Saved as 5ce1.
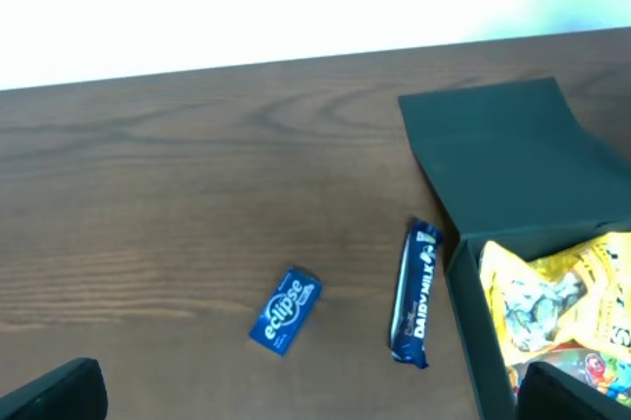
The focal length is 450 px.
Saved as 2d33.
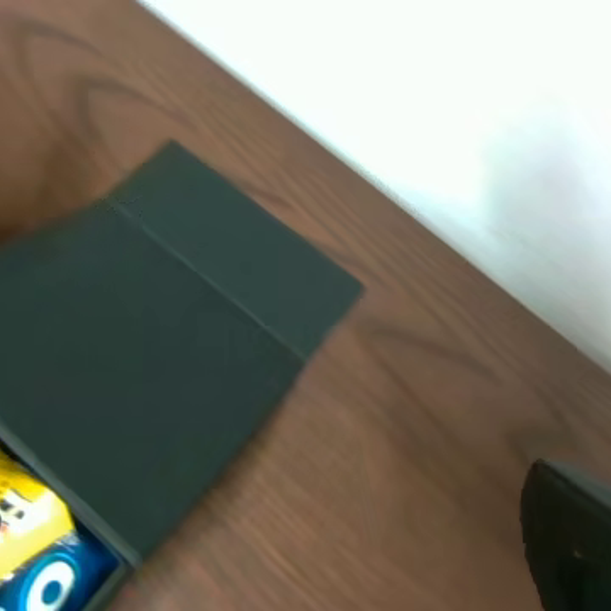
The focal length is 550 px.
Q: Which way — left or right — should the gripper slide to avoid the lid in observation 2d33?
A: right
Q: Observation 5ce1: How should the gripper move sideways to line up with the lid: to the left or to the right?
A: right
